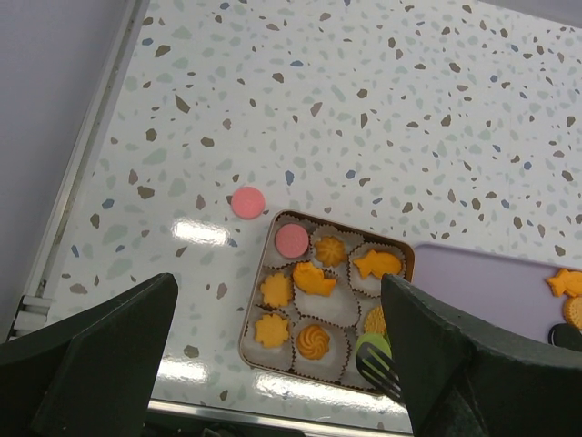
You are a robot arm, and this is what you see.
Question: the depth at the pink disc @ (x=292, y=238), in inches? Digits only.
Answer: 17.9

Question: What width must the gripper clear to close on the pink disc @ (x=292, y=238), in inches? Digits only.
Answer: 1.7

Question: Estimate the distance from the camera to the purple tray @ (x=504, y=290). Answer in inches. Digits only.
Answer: 19.7

